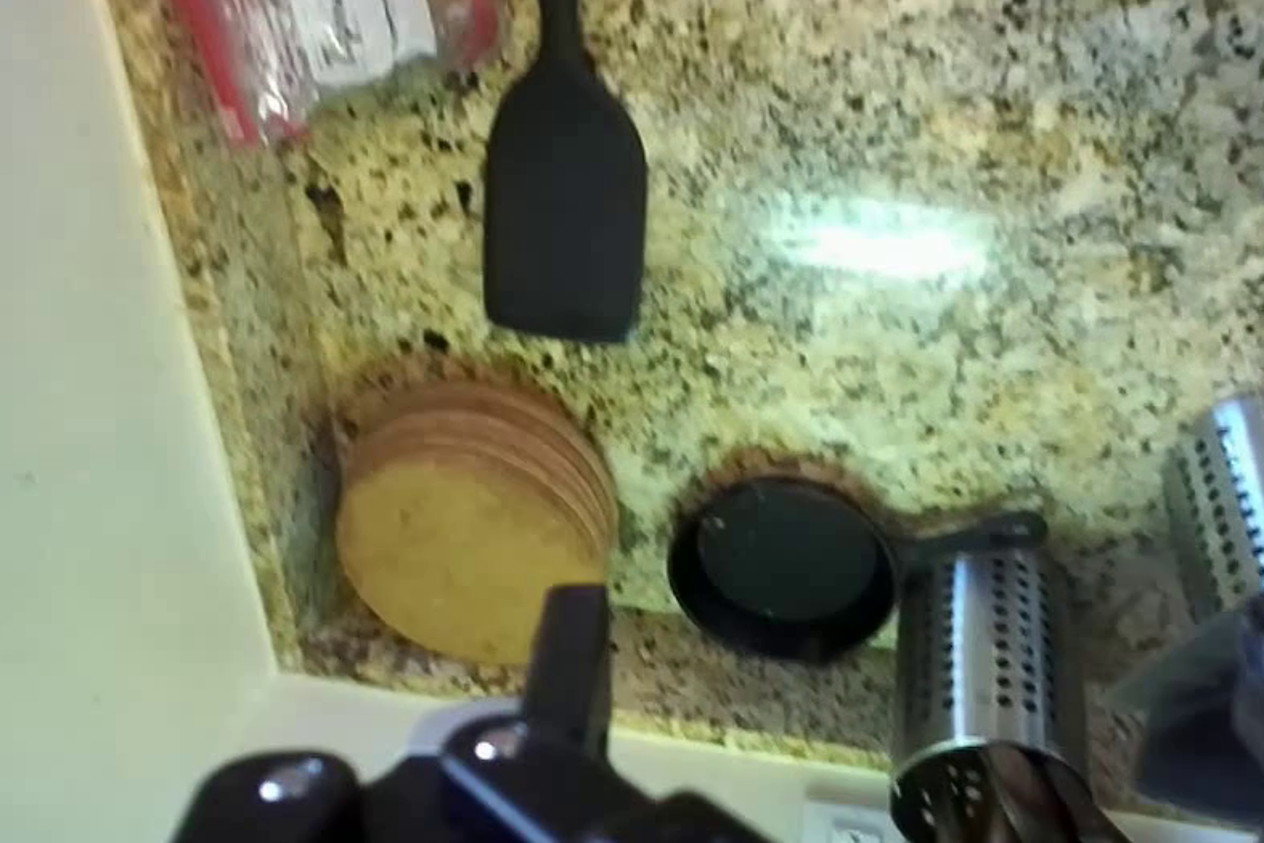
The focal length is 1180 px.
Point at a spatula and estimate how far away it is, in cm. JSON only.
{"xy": [562, 204], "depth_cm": 68.6}
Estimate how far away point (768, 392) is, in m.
0.757
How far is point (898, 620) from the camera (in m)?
0.856
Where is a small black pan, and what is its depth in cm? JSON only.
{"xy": [787, 567], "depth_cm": 83.3}
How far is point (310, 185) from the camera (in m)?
0.715
